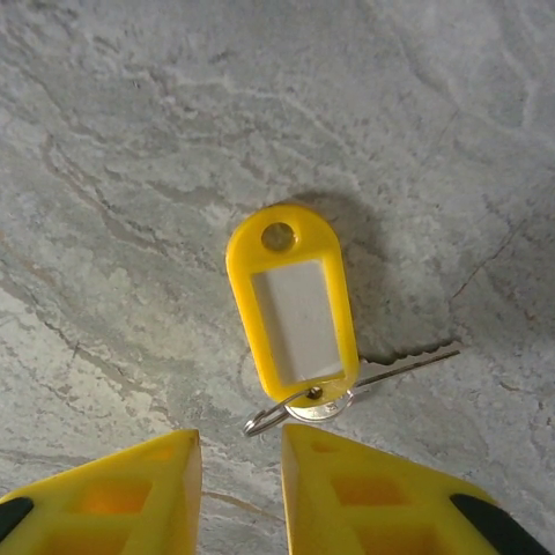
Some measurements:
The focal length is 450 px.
Any idea how wide the yellow key tag at column 283, row 254 is?
Options: 0.02 m | 0.04 m | 0.01 m
Answer:
0.02 m
What distance is the yellow key tag at column 283, row 254 from the camera at?
Options: 0.05 m | 0.09 m
Answer:
0.09 m
